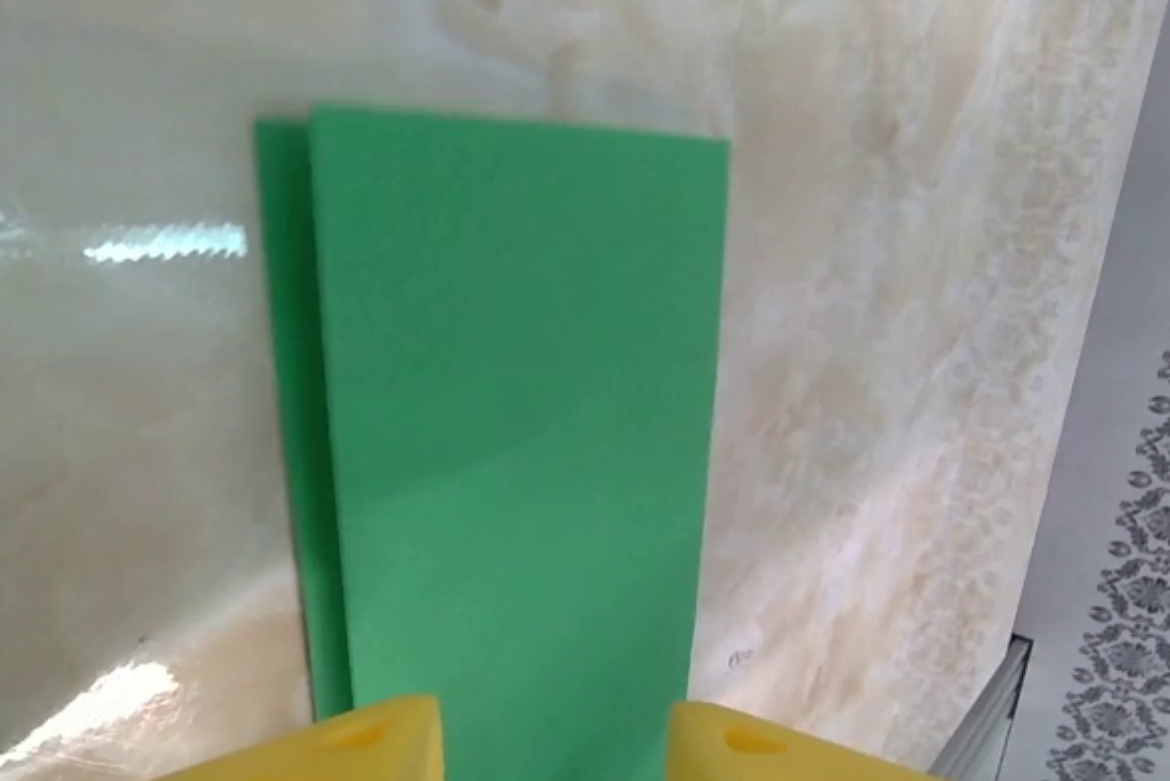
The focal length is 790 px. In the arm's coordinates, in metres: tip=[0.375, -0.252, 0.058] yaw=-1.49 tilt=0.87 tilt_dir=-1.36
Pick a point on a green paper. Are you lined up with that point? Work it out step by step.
Green paper: pixel (488, 533)
Going straight down, the gripper lands at: (384, 634)
Gap right in the image ≈ 0.020 m
Gap up in the image ≈ 0.009 m
Image right, in the arm's axes = (cos(yaw), sin(yaw)) = (cos(-1.49), sin(-1.49)) = (0.081, -0.997)
Image up, in the arm's axes = (-sin(yaw), cos(yaw)) = (0.997, 0.081)
Move = gap right * image right + gap up * image up = 0.020 * (0.081, -0.997) + 0.009 * (0.997, 0.081) = (0.011, -0.019) m
Target = tip + move = (0.375, -0.252) + (0.011, -0.019) = (0.386, -0.271) m
Length of the move = sqrt(0.011^2 + (-0.019)^2) = 0.022 m
Lined up (within 0.02 m)? 0.022 >= 0.02, so no
